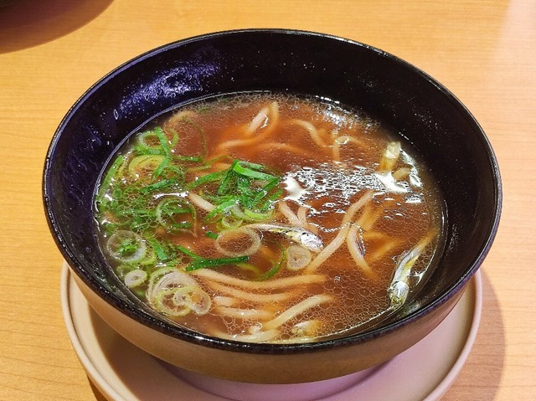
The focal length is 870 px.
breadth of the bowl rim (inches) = 5
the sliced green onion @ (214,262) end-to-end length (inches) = 1
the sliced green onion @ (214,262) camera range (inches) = 12
